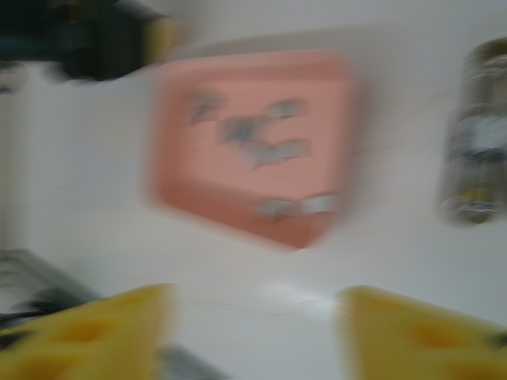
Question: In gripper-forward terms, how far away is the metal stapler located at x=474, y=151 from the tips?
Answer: 90 mm.

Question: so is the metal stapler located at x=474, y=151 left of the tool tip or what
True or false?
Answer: False.

